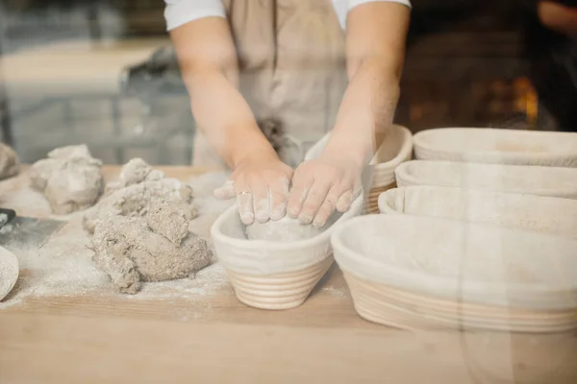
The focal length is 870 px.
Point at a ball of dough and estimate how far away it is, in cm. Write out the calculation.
Location: (282, 230)
Edges: (246, 230), (324, 228)
Size in pixels = sqrt((324 - 246)^2 + (230 - 228)^2) = 78 px
Real size: about 9.3 cm
Distance = focal length * real size / size in pixels = 870 * 9.3 / 78 = 103.7 cm
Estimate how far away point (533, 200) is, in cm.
107.8
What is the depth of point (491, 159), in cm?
113.0
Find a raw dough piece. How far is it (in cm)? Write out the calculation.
Location: (145, 229)
Edges: (126, 163), (161, 280)
Size in pixels = sqrt((161 - 126)^2 + (280 - 163)^2) = 122 px
Real size: about 15.6 cm
Distance = focal length * real size / size in pixels = 870 * 15.6 / 122 = 111.2 cm
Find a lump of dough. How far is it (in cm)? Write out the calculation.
Location: (146, 251)
Edges: (92, 248), (212, 253)
Size in pixels = sqrt((212 - 92)^2 + (253 - 248)^2) = 120 px
Real size: about 15.0 cm
Distance = focal length * real size / size in pixels = 870 * 15.0 / 120 = 108.8 cm
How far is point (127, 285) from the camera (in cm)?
106.8
